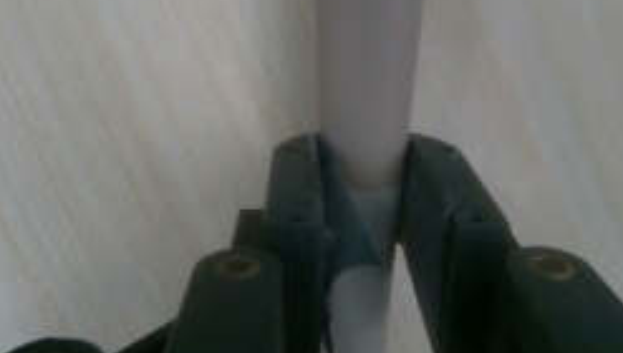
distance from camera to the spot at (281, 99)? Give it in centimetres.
The depth is 13.0 cm.
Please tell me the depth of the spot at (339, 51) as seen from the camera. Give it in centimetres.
I'd say 8.7 cm.
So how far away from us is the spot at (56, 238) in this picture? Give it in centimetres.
Its depth is about 12.5 cm.
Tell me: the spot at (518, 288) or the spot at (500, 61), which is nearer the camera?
The spot at (518, 288) sits closer.
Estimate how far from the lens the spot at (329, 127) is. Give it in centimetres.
The camera is 9.3 cm from the spot at (329, 127).
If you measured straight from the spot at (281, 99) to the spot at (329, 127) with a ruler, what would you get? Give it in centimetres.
~3.9 cm
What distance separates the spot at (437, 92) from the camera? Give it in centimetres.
13.5 cm from the camera.
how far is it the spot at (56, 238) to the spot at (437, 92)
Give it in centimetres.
Around 9.6 cm.
